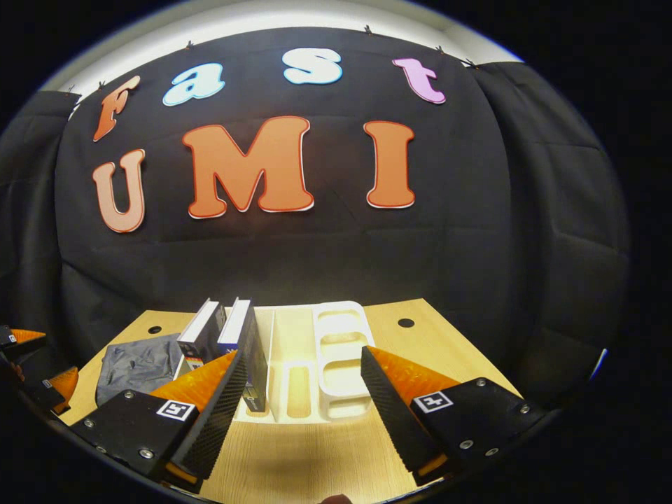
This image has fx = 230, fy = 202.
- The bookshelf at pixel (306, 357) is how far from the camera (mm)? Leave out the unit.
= 470
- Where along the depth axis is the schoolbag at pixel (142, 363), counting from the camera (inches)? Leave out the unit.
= 12.7
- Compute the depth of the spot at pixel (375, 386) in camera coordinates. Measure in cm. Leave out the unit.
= 11.0
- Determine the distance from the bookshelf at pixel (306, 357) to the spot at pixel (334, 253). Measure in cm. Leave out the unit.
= 31.9
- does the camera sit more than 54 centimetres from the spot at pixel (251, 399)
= No
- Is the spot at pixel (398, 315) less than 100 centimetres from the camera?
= Yes
